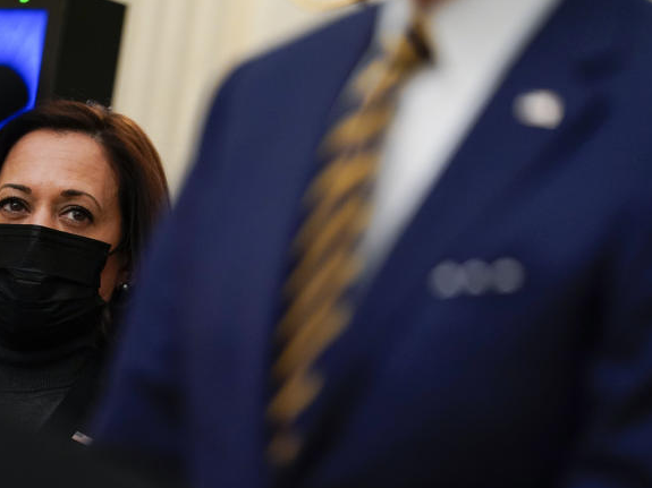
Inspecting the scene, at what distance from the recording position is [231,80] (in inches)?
91.1

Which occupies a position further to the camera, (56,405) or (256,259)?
(56,405)

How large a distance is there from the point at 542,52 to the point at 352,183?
0.15 metres

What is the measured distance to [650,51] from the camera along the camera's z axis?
1937mm

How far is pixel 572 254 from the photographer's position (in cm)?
176

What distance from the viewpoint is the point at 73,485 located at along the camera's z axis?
106cm

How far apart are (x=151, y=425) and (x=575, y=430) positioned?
414 millimetres

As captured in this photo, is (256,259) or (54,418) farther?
(54,418)

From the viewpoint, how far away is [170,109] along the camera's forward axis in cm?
990

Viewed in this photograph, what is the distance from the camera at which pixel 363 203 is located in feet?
6.29

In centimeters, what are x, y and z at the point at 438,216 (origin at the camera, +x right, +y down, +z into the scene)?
(7, -2, 183)

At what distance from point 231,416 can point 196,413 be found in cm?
10

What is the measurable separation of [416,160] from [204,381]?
211 mm

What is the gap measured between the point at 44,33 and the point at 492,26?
14.0 feet

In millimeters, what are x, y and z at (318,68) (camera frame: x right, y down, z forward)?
(-6, -130, 2169)

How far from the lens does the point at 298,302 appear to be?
1925 mm

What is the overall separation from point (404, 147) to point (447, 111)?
4 centimetres

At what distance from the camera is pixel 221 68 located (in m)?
9.83

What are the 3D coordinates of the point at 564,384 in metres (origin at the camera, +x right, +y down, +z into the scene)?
(0.14, 0.09, 1.78)

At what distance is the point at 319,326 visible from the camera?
1.88 m

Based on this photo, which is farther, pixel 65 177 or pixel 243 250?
pixel 65 177
